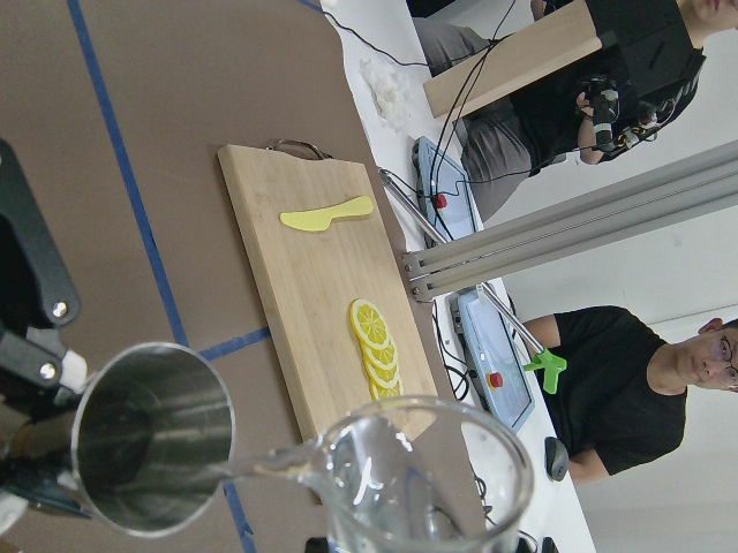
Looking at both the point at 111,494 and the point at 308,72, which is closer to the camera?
the point at 111,494

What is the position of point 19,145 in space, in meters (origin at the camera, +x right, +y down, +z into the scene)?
(-0.223, -0.082, 0.337)

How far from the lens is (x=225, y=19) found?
557 millimetres

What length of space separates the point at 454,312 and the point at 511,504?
93.8 cm

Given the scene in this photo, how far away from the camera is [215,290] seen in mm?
436

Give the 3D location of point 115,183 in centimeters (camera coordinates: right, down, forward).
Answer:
(-18.5, -6.6, 38.8)

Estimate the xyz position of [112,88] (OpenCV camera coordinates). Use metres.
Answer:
(-0.200, -0.145, 0.412)

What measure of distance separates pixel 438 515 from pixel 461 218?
3.514ft

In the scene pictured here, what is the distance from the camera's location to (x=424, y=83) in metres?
1.320

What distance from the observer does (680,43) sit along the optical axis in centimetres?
104.5

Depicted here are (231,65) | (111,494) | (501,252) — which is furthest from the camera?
(501,252)

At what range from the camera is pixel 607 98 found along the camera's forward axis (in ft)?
3.755

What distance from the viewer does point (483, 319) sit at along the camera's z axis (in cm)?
111.4

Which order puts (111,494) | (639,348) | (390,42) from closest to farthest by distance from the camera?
(111,494)
(390,42)
(639,348)

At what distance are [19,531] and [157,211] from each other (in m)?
0.229

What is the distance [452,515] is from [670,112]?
1.243m

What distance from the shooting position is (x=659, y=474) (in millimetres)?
2444

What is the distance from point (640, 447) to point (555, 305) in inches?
42.83

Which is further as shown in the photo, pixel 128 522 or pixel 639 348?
pixel 639 348

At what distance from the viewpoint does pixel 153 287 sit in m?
0.389

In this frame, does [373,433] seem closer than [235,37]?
Yes

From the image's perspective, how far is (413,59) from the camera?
1.317 m
